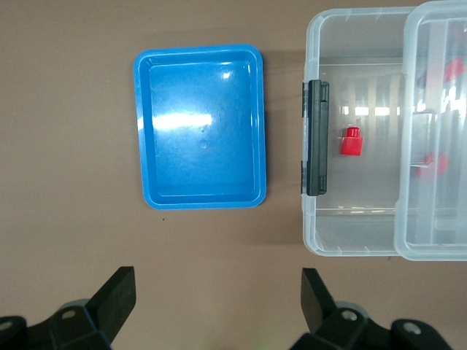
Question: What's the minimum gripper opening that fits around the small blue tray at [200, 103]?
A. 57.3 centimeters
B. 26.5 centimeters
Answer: B

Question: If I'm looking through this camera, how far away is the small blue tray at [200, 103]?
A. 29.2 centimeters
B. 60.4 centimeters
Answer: B

